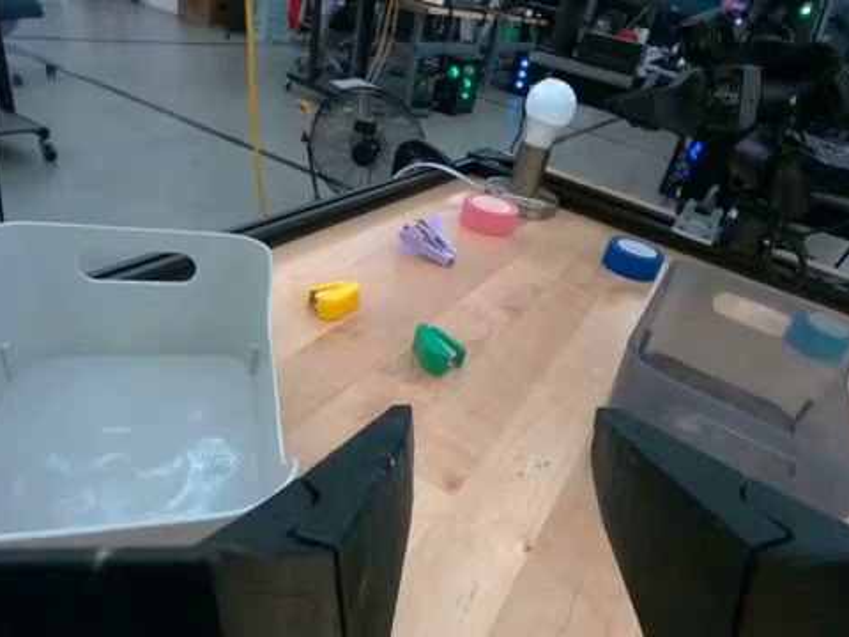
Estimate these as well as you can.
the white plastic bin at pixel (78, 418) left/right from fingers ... 19.7 centimetres left
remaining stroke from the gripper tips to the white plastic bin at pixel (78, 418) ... 15.6 centimetres
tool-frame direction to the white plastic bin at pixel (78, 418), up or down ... down
